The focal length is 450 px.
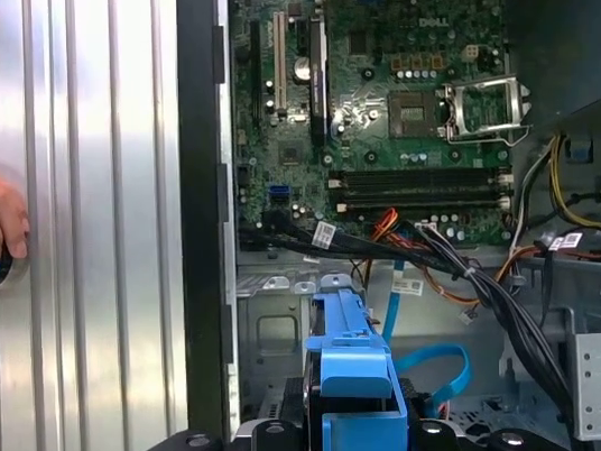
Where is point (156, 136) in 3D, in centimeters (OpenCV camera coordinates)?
(-13.4, -8.3, 41.9)

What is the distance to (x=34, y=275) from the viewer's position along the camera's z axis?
1.369ft

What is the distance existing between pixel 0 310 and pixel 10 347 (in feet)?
0.116

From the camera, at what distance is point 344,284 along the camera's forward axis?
248mm

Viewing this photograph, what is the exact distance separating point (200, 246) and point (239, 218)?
15.8cm

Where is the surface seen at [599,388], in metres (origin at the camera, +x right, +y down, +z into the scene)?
(0.171, 0.093, 0.245)

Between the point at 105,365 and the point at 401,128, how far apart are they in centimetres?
34.6

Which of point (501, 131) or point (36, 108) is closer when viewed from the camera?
point (501, 131)

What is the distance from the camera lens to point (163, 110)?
16.53 inches

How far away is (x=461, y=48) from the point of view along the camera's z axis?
1.303 feet

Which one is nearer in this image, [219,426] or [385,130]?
[219,426]

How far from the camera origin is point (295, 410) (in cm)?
12.7

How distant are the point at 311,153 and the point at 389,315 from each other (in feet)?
0.513

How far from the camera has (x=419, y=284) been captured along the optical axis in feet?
1.151

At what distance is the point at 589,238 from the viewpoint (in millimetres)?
390

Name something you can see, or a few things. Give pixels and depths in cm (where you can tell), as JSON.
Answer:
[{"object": "caddy", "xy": [353, 392], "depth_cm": 11.4}, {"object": "loose blue flat cable", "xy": [465, 373]}]

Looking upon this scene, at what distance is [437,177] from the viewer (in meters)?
0.388

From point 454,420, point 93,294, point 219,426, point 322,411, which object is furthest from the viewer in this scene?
point 93,294
